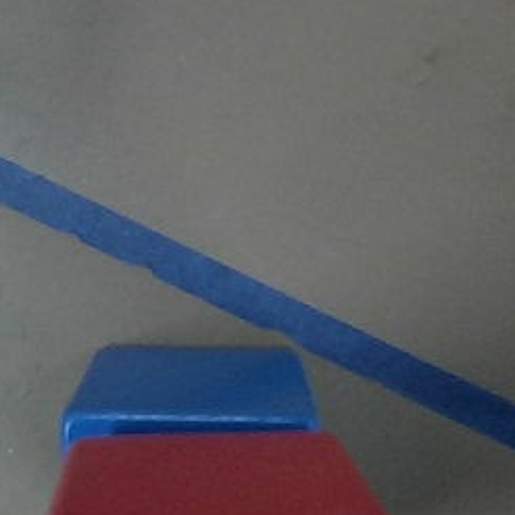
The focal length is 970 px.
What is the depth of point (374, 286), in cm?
22.3
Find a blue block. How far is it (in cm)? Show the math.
Pixel: (138, 390)
Edges: (72, 400), (304, 379)
Span in pixels = √((304 - 72)² + (400 - 379)²) = 233 px
Actual span ≈ 4.9 cm
Distance from the camera = focal length · actual span / span in pixels = 970 · 4.9 / 233 = 20.4 cm
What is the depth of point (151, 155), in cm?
22.1
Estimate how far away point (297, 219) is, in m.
0.221
